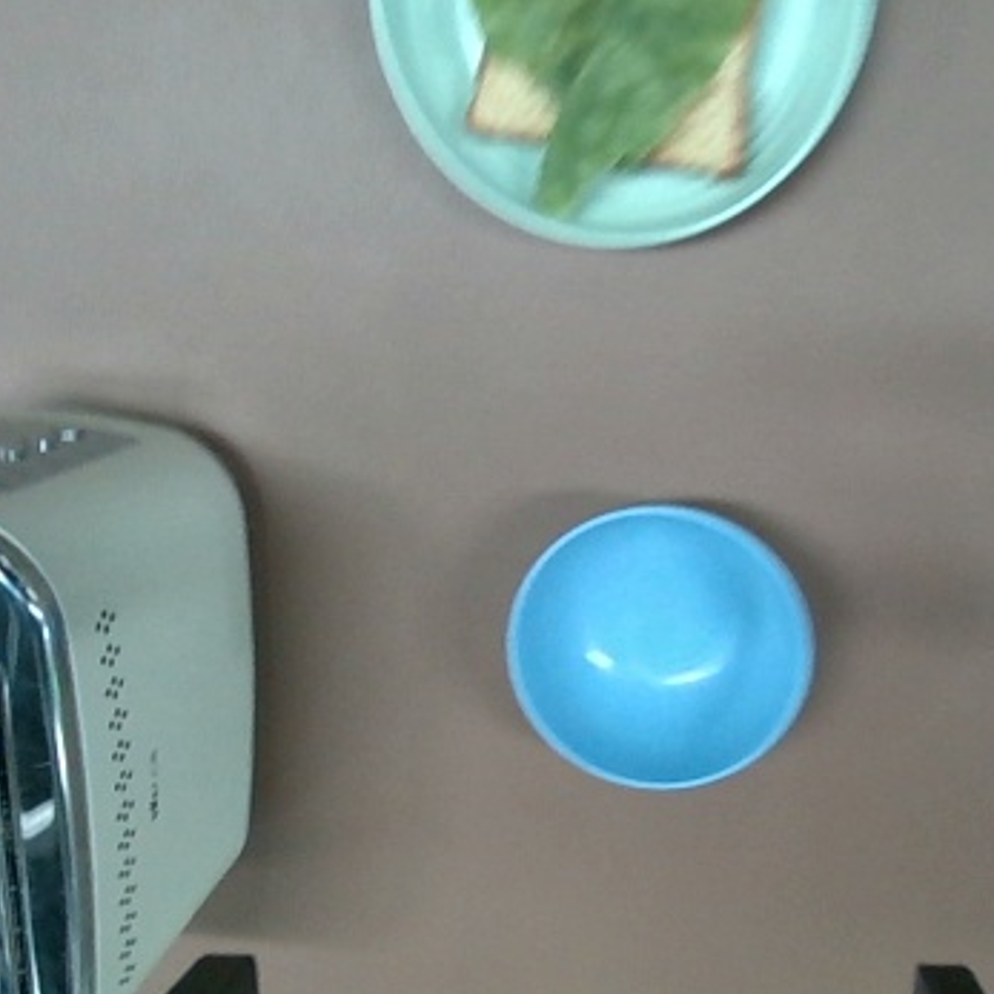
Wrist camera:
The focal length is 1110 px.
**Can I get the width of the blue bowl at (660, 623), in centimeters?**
13.9

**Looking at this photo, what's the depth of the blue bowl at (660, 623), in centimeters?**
54.6

